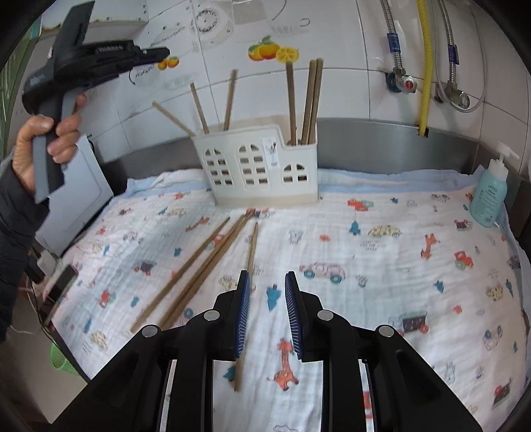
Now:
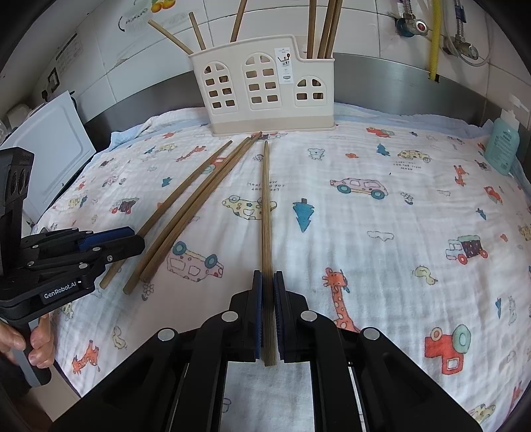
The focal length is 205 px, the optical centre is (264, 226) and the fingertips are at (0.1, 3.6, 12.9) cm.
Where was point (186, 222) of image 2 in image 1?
[192, 293]
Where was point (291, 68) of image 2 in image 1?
[277, 155]
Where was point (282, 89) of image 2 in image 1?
[271, 173]
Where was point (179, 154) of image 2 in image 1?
[187, 223]
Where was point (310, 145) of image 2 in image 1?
[292, 226]
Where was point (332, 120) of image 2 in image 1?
[316, 196]
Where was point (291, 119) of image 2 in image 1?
[280, 197]
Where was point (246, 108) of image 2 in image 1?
[241, 188]
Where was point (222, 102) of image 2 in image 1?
[222, 181]
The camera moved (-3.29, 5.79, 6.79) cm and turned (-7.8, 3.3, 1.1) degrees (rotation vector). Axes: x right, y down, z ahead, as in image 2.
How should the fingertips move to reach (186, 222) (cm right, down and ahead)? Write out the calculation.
In image 1: (192, 293)
Lens distortion: too large to triangulate
Depth ≈ 17.3 cm
Right of the camera ≈ -7.0 cm
Down from the camera ≈ -0.4 cm
From the fingertips = (right, down, depth) - fingertips = (-7.0, -0.4, 17.3) - (0.1, 3.6, 12.9) = (-7.1, -4.0, 4.4) cm
Would the fingertips close on that exact spot? no
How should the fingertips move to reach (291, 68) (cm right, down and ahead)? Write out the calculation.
In image 1: (277, 155)
Lens distortion: too large to triangulate
Depth ≈ 19.6 cm
Right of the camera ≈ 3.3 cm
Down from the camera ≈ -19.5 cm
From the fingertips = (right, down, depth) - fingertips = (3.3, -19.5, 19.6) - (0.1, 3.6, 12.9) = (3.2, -23.1, 6.7) cm
Would the fingertips close on that exact spot? no
